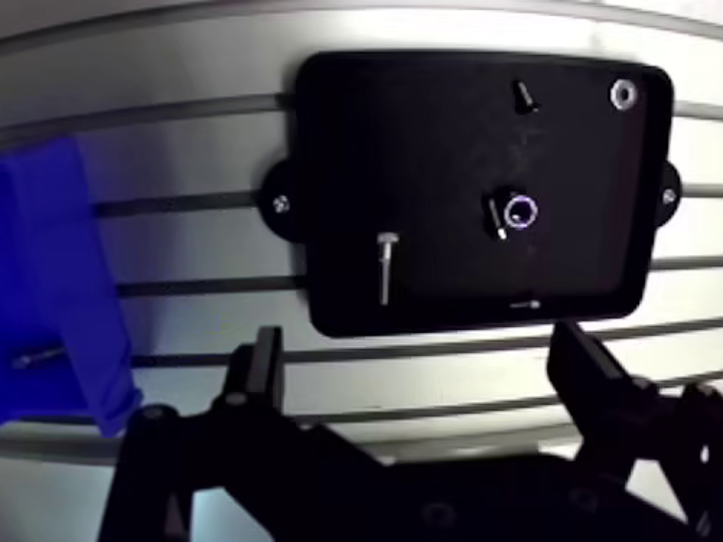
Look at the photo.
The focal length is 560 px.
Input: Depth reading at the flat tabbed tray at pixel column 435, row 129? A rough figure will do. Reply in plain English.
Output: Depth: 11 inches.
Input: At what distance from the camera does the surface at column 261, row 153 appear? A rough figure will do. Reply in plain English.
Output: Its depth is about 11 inches.
Input: Distance of the surface at column 260, row 116 from the lens? A rough figure will do. Reply in plain English.
Output: 10 inches or so.
Input: If I drew a straight line from the surface at column 126, row 391 to the flat tabbed tray at pixel column 435, row 129, how long would it be? A rough figure will do. Reply in plain English.
Output: Around 9 inches, point to point.
Input: Estimate how far the surface at column 260, row 116 lies from the surface at column 719, row 165 in the physical scene. A rough figure will do. Reply in plain English.
Output: About 11 inches, straight-line.
Input: Which is at a greater distance from the camera, the surface at column 146, row 417 or the surface at column 126, row 391? Reply in plain English.
Output: It's the surface at column 126, row 391.
Input: What's the distance from my viewpoint to the surface at column 717, row 258? A rough figure will do. Reply in plain English.
Output: Close to 13 inches.
